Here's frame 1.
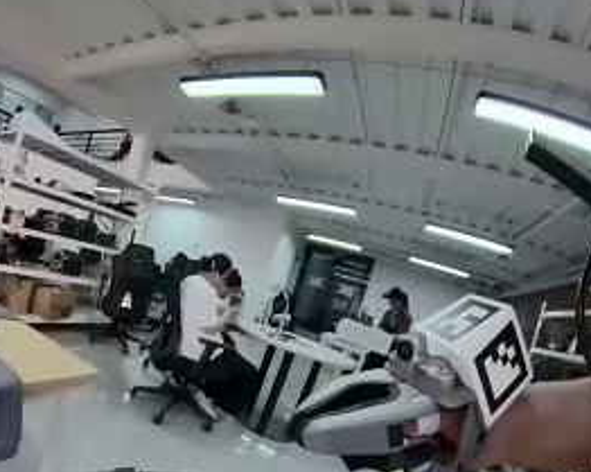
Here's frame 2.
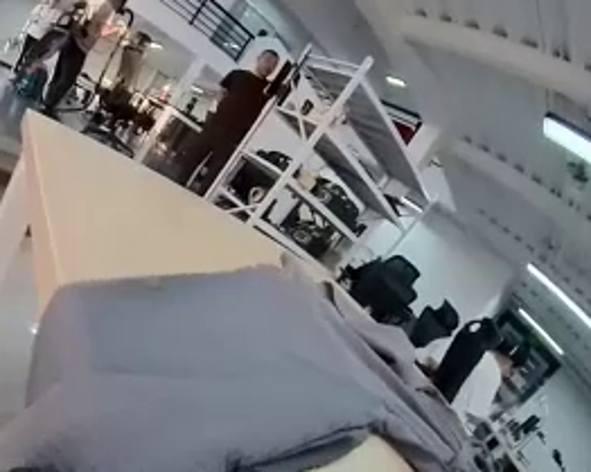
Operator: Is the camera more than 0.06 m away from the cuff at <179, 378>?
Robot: yep
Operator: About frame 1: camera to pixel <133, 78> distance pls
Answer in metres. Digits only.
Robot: 3.29
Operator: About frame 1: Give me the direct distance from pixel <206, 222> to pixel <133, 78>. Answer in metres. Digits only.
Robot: 2.94
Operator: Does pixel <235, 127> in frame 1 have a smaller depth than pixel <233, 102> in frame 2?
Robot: nope
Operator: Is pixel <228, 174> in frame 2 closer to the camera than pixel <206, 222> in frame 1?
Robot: yep
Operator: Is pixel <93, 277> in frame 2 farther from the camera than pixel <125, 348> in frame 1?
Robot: nope
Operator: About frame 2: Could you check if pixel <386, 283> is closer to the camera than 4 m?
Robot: yep
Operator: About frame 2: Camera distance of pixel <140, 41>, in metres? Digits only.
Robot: 3.05
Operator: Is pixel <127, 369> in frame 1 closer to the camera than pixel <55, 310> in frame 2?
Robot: nope
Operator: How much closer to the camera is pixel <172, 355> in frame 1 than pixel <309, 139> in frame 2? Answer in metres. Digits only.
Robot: 0.48
